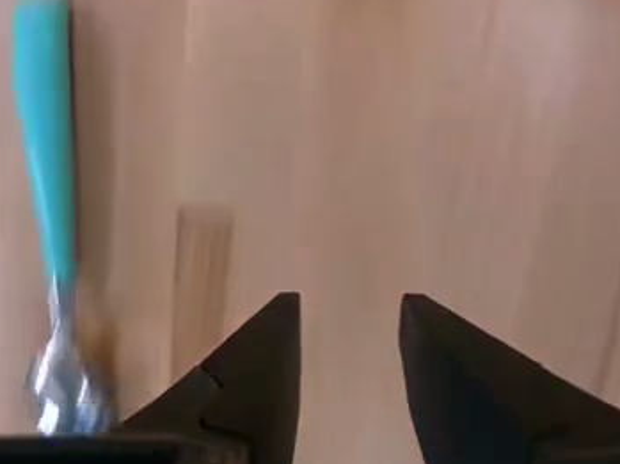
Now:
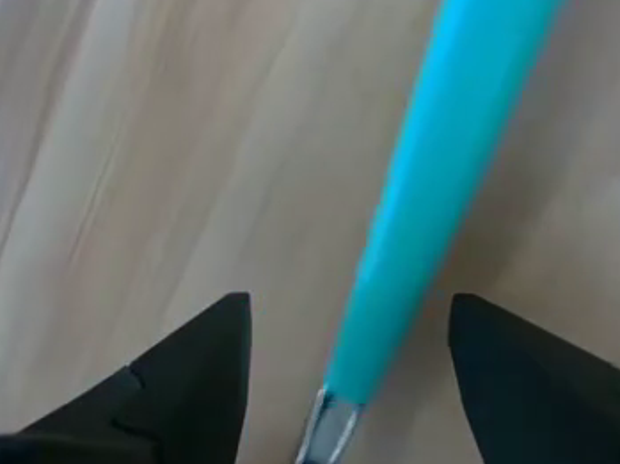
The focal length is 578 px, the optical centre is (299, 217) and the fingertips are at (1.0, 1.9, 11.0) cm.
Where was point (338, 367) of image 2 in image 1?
[52, 261]
